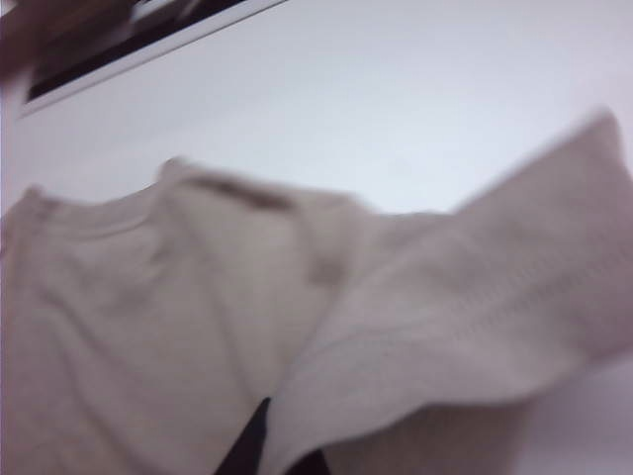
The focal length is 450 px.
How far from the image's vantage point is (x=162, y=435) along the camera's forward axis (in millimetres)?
260

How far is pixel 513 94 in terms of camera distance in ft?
0.671

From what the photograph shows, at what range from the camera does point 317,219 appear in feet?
0.787

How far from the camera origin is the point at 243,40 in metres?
0.308

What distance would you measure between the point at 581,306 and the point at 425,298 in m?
0.058

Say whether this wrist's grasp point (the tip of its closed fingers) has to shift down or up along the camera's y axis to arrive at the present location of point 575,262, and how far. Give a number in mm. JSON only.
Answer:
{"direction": "up", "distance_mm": 27}

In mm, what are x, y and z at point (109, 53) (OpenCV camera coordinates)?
(-184, -157, 391)

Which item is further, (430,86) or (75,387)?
(75,387)

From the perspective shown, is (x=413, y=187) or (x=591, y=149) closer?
(x=591, y=149)

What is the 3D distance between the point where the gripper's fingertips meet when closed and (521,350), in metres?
0.117

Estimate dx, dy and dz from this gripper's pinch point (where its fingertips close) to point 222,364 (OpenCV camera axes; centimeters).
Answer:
(-4.7, 3.4, 15.5)

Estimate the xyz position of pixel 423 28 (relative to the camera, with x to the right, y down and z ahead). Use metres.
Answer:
(0.053, -0.109, 0.237)

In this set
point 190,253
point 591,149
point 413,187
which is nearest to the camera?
point 591,149

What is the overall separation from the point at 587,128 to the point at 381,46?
4.61 inches

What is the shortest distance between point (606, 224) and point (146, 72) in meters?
0.332

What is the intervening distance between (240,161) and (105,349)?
156 millimetres

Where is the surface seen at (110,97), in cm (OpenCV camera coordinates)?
(-17.5, -11.5, 37.4)

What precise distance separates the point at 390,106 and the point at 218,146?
119 mm

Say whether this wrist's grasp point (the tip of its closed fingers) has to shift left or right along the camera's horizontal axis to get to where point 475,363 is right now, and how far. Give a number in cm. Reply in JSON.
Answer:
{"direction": "right", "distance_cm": 7.0}

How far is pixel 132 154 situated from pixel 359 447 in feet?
0.864

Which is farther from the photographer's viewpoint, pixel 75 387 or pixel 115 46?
pixel 115 46

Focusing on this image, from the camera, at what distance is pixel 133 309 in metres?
0.297

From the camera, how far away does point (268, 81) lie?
28.6cm

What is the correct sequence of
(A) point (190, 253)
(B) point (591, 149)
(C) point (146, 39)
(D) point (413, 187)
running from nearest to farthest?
(B) point (591, 149)
(D) point (413, 187)
(A) point (190, 253)
(C) point (146, 39)

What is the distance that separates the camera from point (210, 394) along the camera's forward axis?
25.0cm

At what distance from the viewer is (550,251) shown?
0.578ft

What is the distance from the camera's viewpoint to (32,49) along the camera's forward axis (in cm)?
47.3
